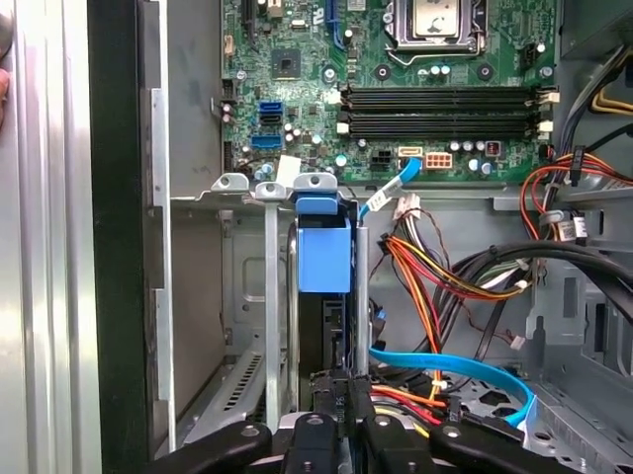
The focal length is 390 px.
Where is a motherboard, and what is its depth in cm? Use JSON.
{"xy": [352, 88], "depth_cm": 28.6}
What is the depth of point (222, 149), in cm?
29.7
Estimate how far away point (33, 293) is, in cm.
32.8
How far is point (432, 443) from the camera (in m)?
0.104
